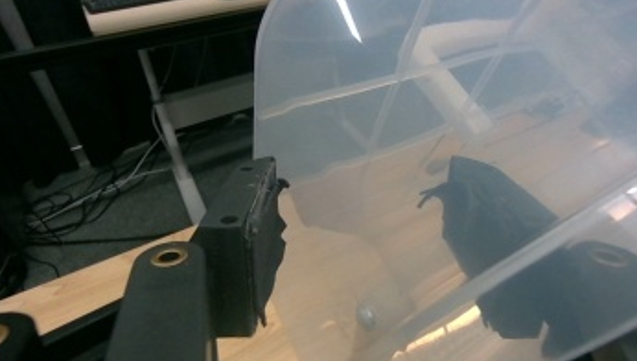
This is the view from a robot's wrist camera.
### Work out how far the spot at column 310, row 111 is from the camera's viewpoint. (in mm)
About 180 mm.

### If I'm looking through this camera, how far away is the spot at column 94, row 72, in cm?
About 178.5 cm.

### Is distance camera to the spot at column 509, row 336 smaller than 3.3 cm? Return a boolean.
False

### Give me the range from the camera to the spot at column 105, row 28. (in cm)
About 104.9 cm.

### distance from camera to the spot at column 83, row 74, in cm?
About 176.5 cm.

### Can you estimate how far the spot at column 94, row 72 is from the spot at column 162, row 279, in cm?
About 201.6 cm.

